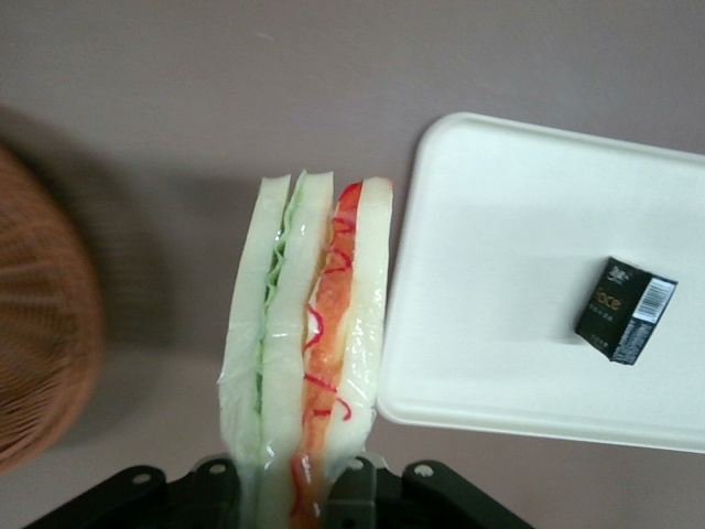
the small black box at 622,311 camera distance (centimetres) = 32.0
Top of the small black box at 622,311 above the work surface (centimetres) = 6.2
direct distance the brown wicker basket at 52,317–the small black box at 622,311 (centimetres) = 43.8
